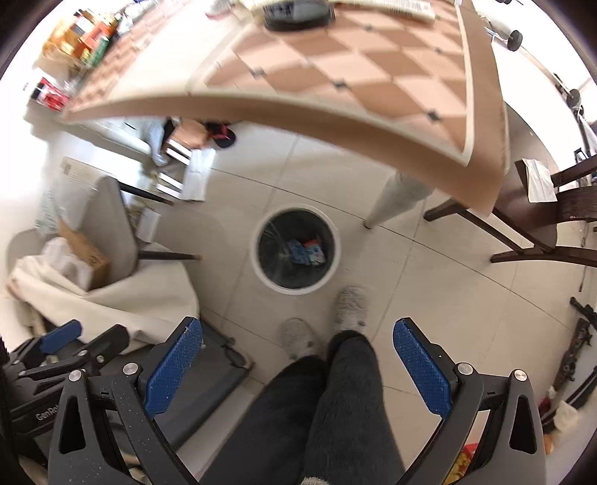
Q: Camera-to-point at (x=287, y=222) range? [millimetres] Just the number.
A: 717
Q: Give a pixel on the round white trash bin, and its distance along the optical axis in millimetres.
A: (x=296, y=249), 815mm
Q: How far from the camera would you say the checkered table located at (x=355, y=71) is? [millimetres] Just the number.
A: 157
Q: Find the distance between the point at (x=219, y=265) and the camera. [millimetres] Just the number.
A: 978
